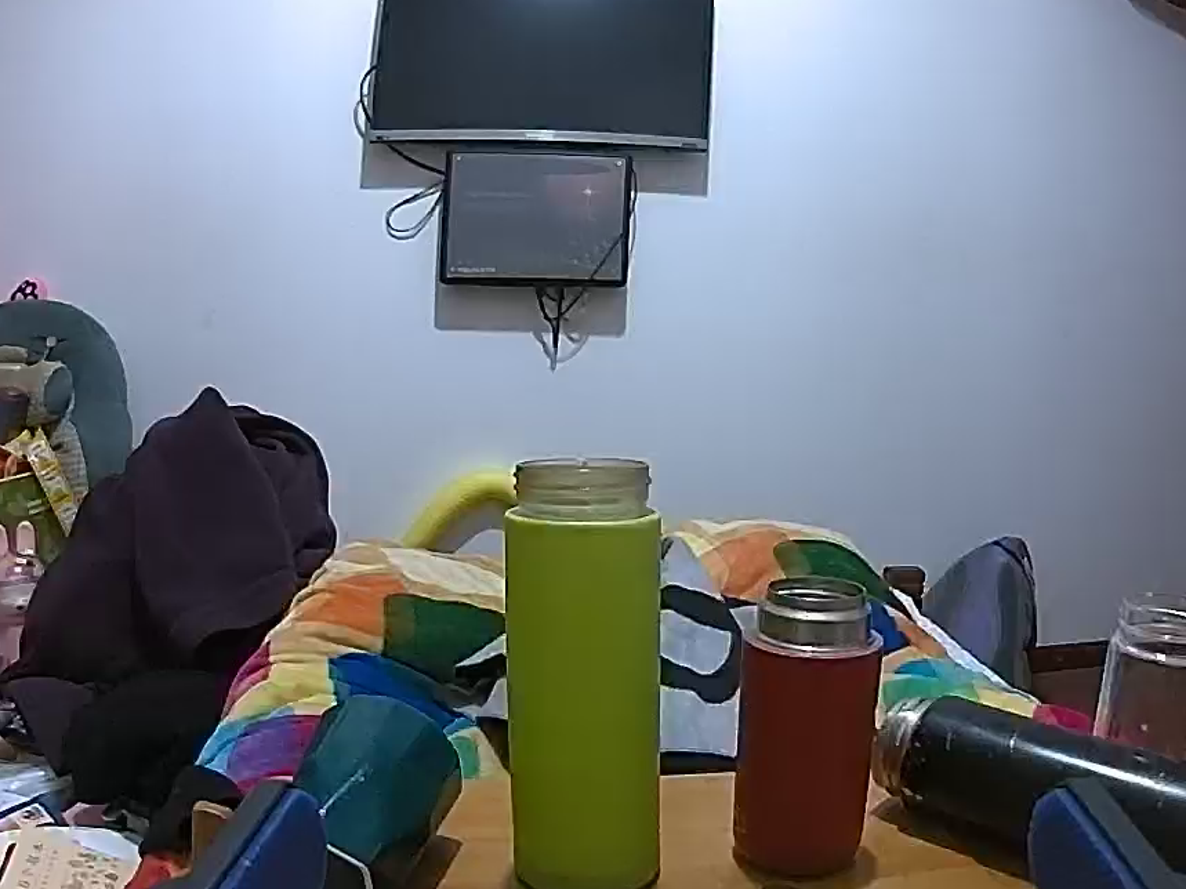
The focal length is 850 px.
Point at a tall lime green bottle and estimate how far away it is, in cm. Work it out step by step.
Location: (581, 675)
Endpoints: (506, 680), (659, 680)
Apparent size = 659 − 506 = 153 px
Physical size ≈ 6.0 cm
Distance from the camera = focal length × physical size / apparent size = 850 × 6.0 / 153 = 33.3 cm
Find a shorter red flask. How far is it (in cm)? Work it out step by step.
Location: (807, 732)
Endpoints: (737, 723), (875, 730)
Apparent size = √((875 − 737)² + (730 − 723)²) = 138 px
Physical size ≈ 5.9 cm
Distance from the camera = focal length × physical size / apparent size = 850 × 5.9 / 138 = 36.3 cm
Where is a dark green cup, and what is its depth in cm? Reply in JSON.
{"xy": [376, 799], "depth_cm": 30.7}
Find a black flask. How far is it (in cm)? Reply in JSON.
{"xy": [1163, 799], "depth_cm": 30.8}
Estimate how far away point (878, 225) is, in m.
1.897
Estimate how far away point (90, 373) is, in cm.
151.6
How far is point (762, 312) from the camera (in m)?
1.898
